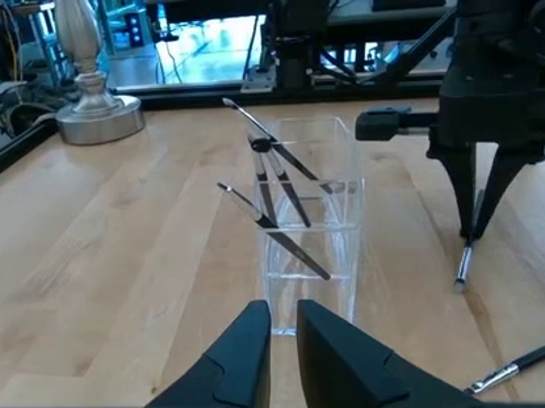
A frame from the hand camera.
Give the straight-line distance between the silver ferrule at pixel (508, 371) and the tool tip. 18.4 cm from the fingertips.
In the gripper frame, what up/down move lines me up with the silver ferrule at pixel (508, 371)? It's 8.7 cm down.
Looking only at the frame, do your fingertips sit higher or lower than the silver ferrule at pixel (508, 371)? The fingertips are higher in the frame.
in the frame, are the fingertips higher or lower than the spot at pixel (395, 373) In the frame, the fingertips appear higher than the spot at pixel (395, 373).
